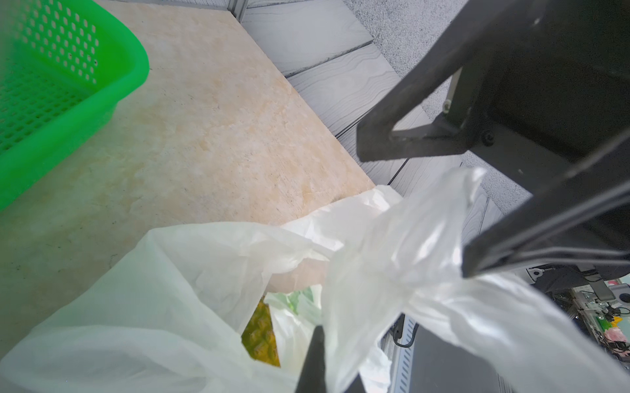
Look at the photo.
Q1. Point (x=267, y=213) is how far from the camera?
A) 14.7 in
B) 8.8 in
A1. A)

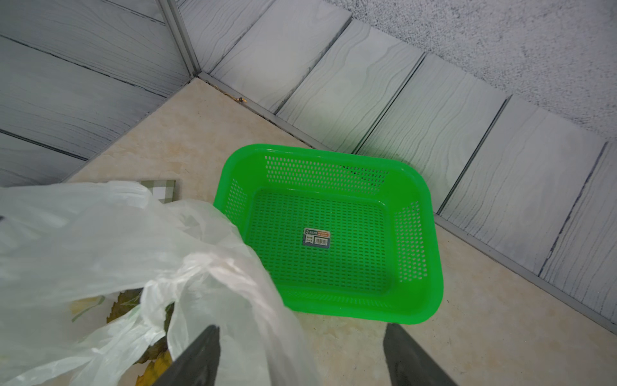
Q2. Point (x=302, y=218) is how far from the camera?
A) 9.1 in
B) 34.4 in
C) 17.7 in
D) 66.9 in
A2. C)

